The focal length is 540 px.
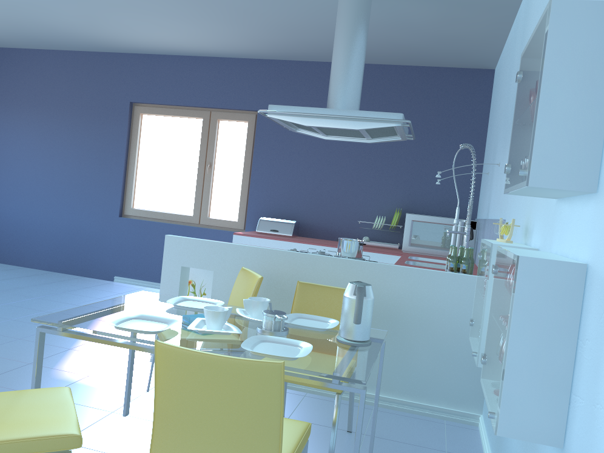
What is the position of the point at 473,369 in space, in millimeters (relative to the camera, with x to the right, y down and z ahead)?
(928, 772, 2905)

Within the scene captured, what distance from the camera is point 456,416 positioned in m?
2.92

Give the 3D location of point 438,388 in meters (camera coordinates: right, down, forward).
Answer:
(0.75, 0.89, 2.95)

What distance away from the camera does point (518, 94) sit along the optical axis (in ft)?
5.45

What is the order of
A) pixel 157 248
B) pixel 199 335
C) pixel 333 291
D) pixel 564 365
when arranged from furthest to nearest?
1. pixel 157 248
2. pixel 333 291
3. pixel 199 335
4. pixel 564 365

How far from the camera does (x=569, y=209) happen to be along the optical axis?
5.00 feet

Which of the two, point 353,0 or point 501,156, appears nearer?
point 353,0

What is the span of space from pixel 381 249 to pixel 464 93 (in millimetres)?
1657

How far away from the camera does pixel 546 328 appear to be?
130 centimetres

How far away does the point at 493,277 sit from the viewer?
1.76m

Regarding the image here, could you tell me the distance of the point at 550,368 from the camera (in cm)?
130

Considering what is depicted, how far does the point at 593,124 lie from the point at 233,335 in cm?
131

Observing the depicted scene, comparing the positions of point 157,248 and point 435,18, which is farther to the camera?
point 157,248

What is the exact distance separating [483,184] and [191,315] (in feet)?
11.0

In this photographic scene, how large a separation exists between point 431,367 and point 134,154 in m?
4.18

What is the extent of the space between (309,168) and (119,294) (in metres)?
2.25

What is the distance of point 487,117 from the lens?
16.2 ft

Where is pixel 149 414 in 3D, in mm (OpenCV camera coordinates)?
(-733, 904, 2588)

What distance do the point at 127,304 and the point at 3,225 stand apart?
487 centimetres

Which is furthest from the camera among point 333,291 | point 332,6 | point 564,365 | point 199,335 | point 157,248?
point 157,248

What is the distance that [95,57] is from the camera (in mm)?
5932

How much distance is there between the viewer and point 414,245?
4.76m
